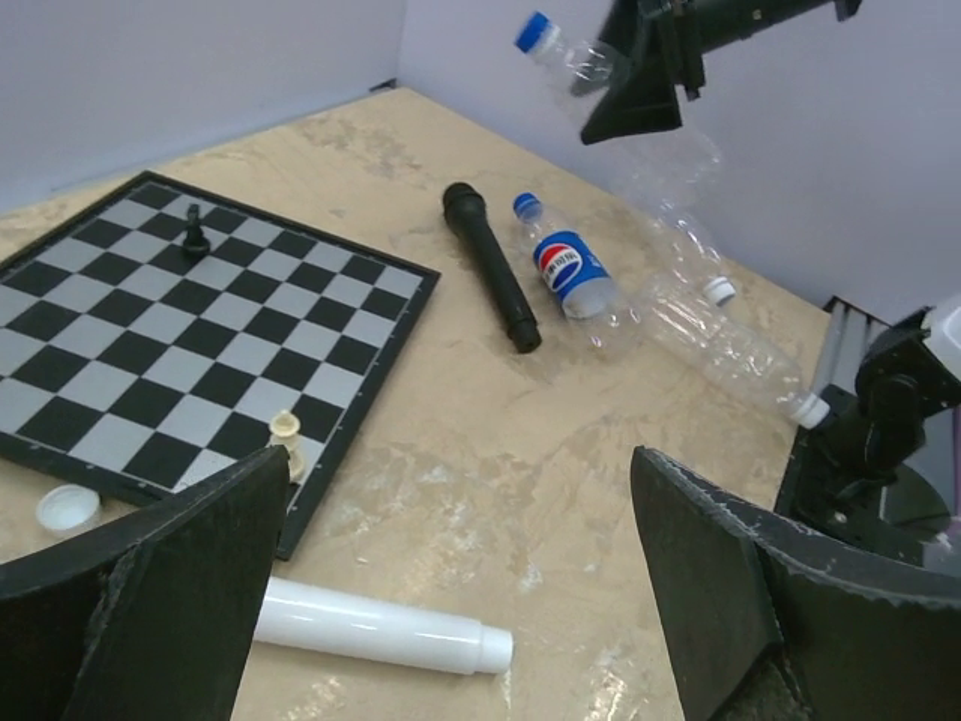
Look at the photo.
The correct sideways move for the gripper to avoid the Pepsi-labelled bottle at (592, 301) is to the left.
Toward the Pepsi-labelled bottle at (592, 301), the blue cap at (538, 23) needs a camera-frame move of 6.3 cm right, 19.9 cm down and 13.1 cm forward.
